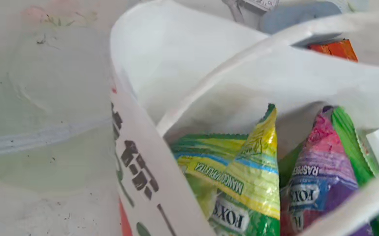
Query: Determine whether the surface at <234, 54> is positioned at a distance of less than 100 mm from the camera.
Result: No
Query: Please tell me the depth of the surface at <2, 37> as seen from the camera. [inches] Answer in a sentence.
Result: Along the camera's viewing axis, the surface at <2, 37> is 17.6 in out.
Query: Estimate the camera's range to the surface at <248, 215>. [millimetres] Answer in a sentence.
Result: In camera coordinates, the surface at <248, 215> has a depth of 127 mm.
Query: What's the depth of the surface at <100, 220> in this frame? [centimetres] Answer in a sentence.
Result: In this image, the depth of the surface at <100, 220> is roughly 38.0 cm.
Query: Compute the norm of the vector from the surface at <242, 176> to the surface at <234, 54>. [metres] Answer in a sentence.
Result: The surface at <234, 54> lies at a distance from the surface at <242, 176> of about 0.062 m.
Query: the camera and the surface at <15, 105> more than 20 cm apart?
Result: Yes
